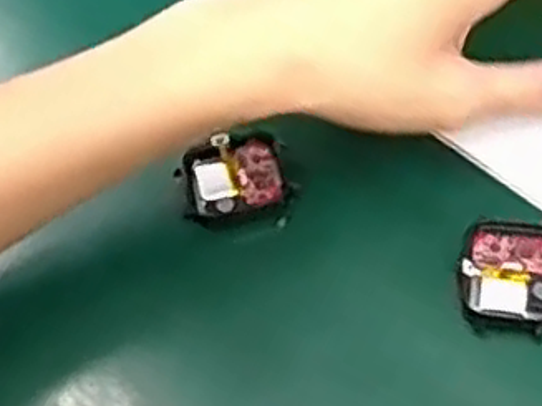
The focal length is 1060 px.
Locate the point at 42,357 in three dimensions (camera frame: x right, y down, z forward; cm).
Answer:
(-9.2, 6.2, 43.7)

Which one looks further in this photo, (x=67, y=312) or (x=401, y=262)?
(x=401, y=262)

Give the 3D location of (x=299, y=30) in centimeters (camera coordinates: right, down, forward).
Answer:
(1.1, -6.4, 39.0)

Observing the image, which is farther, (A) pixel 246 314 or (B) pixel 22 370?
(A) pixel 246 314

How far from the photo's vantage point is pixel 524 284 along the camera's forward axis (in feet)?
1.330

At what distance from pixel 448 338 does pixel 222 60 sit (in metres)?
0.186

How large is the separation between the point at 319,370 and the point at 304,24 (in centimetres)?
17.4

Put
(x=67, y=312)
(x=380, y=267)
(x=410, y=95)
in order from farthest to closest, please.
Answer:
(x=380, y=267)
(x=67, y=312)
(x=410, y=95)

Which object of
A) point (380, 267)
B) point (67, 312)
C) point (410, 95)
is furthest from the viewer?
point (380, 267)

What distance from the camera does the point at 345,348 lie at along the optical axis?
1.606 ft

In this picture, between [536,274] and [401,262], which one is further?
[401,262]

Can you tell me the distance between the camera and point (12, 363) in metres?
0.430

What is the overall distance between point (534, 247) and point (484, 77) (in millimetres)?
70

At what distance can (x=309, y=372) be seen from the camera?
1.602 feet

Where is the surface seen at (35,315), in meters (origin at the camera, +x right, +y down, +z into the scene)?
(-0.094, 0.045, 0.435)

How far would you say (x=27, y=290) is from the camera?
0.434m

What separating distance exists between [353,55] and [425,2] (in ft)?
0.107

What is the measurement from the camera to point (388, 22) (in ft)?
1.266

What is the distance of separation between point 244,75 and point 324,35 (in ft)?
0.109

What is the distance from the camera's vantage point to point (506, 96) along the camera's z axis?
1.363 ft

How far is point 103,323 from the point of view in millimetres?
450

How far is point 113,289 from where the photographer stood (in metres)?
0.449
